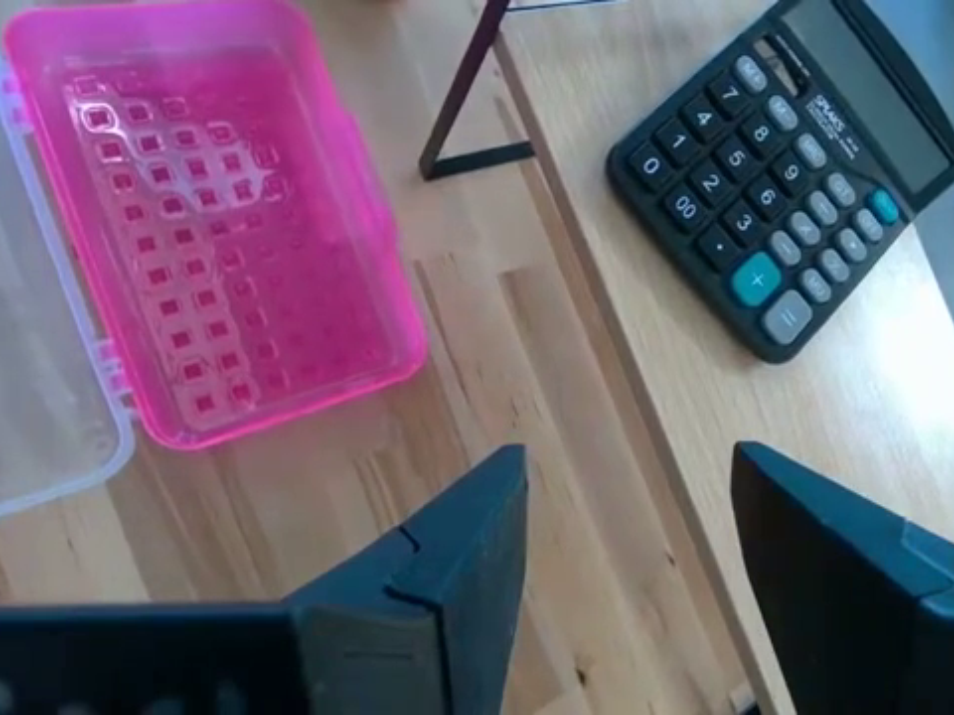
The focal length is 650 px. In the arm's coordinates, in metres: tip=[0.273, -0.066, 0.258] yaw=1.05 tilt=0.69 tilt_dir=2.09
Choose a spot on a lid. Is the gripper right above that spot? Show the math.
Lid: pixel (12, 326)
Going straight down, the gripper lands at: (403, 494)
Offset right in the image ≈ -0.182 m
Offset up in the image ≈ 0.073 m
Image right, in the arm's axes = (cos(yaw), sin(yaw)) = (cos(1.05), sin(1.05)) = (0.498, 0.867)
Image up, in the arm's axes = (-sin(yaw), cos(yaw)) = (-0.867, 0.498)
Move = offset right × image right + offset up × image up = -0.182 × (0.498, 0.867) + 0.073 × (-0.867, 0.498) = (-0.154, -0.121) m
Target = tip + move = (0.273, -0.066) + (-0.154, -0.121) = (0.119, -0.187) m
Distance to move = √((-0.154)² + (-0.121)²) = 0.196 m
Lined up (within 0.02 m)? 0.196 ≥ 0.02, so no
